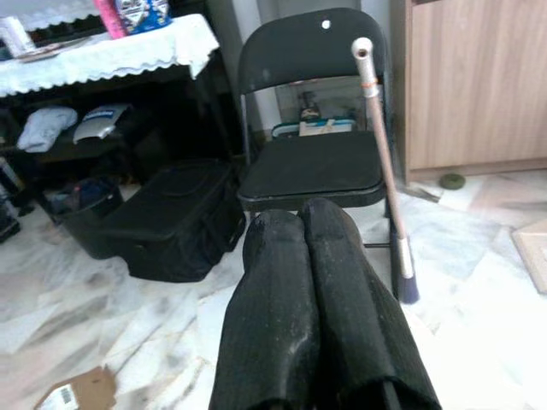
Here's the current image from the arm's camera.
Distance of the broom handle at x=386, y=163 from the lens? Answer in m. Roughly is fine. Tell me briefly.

The distance between the lens and the broom handle at x=386, y=163 is 0.76m.

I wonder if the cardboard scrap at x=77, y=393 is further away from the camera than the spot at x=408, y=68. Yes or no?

No.

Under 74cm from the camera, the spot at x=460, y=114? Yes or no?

No.

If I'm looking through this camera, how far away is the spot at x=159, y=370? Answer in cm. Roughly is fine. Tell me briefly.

From the lens, the spot at x=159, y=370 is about 100cm away.

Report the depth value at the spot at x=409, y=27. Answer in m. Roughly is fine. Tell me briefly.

From the lens, the spot at x=409, y=27 is about 1.10m away.

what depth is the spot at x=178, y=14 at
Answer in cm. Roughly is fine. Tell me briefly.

The spot at x=178, y=14 appears at a camera distance of 136cm.

